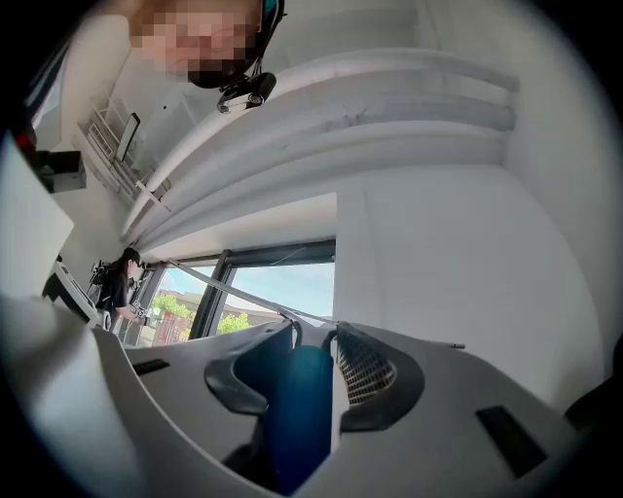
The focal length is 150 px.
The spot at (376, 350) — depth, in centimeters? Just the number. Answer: 6.3
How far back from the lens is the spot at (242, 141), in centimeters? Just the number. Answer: 55.1
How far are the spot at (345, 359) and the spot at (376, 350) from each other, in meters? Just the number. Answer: 0.044
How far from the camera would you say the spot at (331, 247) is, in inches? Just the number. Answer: 28.6
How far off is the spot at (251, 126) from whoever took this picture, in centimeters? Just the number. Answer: 49.5
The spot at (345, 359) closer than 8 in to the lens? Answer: Yep
